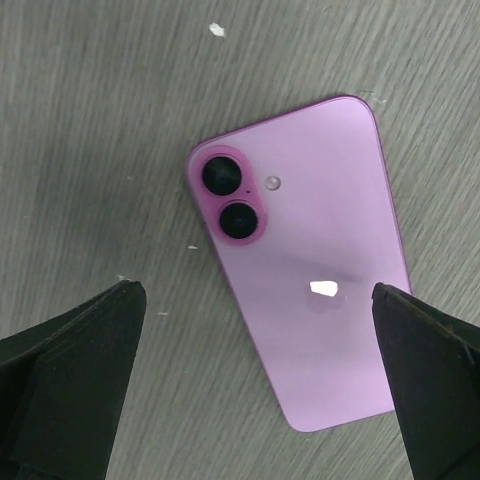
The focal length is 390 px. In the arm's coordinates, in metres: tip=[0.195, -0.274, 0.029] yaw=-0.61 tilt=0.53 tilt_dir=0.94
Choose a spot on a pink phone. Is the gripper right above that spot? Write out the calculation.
Pink phone: pixel (291, 190)
Spot straight below the gripper: (258, 274)
Offset right in the image ≈ 0.012 m
Offset up in the image ≈ 0.035 m
Image right, in the arm's axes = (cos(yaw), sin(yaw)) = (cos(-0.61), sin(-0.61)) = (0.820, -0.573)
Image up, in the arm's axes = (-sin(yaw), cos(yaw)) = (0.573, 0.820)
Move = offset right · image right + offset up · image up = 0.012 · (0.820, -0.573) + 0.035 · (0.573, 0.820) = (0.030, 0.022) m
Target = tip + move = (0.195, -0.274) + (0.030, 0.022) = (0.225, -0.252) m
Distance to move = √(0.030² + 0.022²) = 0.037 m
Lined up (within 0.02 m)? 0.037 ≥ 0.02, so no
